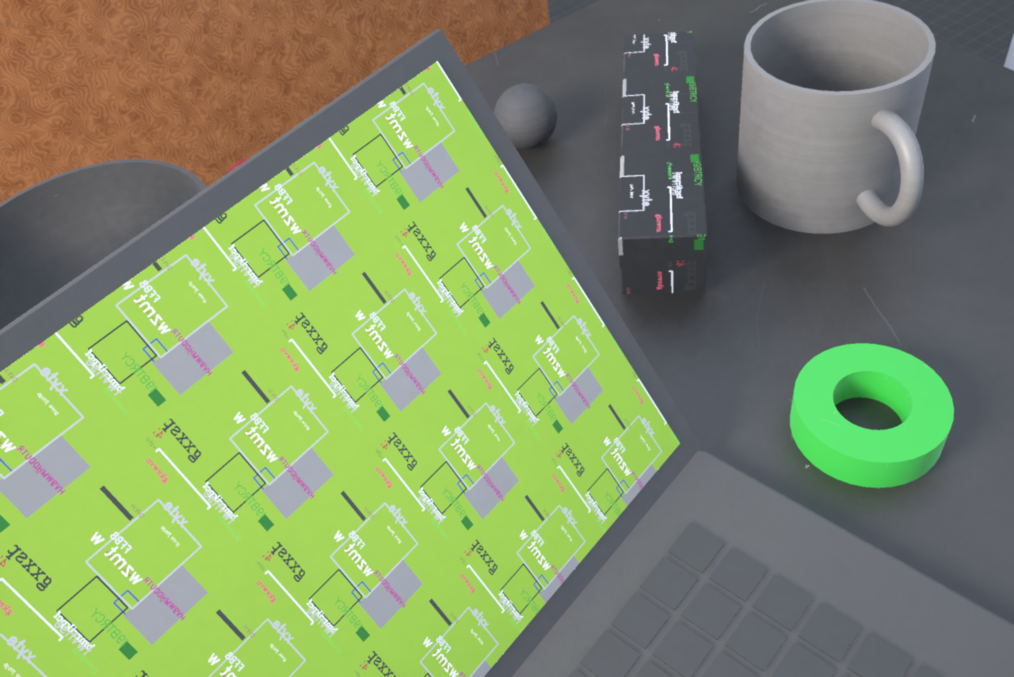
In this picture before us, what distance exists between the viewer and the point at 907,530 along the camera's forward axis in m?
0.358

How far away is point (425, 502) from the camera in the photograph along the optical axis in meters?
0.312

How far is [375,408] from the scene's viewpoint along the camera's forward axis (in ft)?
0.992

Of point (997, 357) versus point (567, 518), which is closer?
point (567, 518)

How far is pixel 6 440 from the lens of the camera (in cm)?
24.3

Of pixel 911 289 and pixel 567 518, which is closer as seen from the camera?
pixel 567 518

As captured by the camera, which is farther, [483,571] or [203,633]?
[483,571]

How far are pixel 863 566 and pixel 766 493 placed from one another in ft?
0.151

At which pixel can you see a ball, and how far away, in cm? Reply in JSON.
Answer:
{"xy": [527, 115], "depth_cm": 53.5}

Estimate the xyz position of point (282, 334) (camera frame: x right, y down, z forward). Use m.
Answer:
(-0.072, -0.001, 0.285)

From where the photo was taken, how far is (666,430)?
14.71 inches

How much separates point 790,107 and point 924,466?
18.0cm

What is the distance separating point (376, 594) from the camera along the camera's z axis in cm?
30.1

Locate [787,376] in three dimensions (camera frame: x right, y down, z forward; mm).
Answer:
(132, 18, 418)

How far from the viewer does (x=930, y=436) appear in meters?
0.364

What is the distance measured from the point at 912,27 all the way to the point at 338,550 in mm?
380

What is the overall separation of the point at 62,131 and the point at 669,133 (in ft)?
1.881

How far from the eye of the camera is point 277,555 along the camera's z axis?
28.3cm
